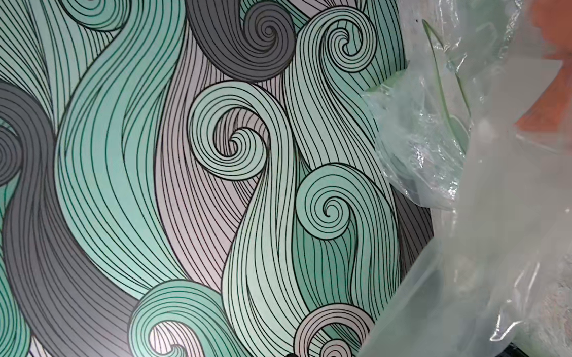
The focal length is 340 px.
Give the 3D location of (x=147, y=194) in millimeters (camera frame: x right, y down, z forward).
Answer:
(-233, 28, 640)

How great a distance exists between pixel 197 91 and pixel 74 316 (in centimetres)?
41.8

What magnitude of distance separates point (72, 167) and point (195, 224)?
0.690 feet

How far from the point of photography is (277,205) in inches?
26.16

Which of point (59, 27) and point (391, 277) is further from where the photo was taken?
point (391, 277)

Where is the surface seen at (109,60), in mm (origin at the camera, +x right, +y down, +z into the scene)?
(-283, -180, 626)

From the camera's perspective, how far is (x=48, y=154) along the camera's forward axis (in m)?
0.625

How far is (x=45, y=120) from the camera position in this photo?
622mm

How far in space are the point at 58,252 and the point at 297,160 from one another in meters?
0.428

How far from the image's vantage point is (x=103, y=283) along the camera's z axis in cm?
63.9

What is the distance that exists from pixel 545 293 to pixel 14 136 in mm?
784

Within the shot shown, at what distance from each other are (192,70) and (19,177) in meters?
0.317

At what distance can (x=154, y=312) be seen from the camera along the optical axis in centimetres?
64.9

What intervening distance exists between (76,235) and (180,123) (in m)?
0.246

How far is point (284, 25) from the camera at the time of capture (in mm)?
650

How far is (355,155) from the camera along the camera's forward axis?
26.52 inches

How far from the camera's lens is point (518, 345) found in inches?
15.72

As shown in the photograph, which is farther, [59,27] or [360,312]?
[360,312]

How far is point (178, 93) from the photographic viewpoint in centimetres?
63.9

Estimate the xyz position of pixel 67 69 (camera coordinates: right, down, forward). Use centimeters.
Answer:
(-34.3, -16.1, 62.1)
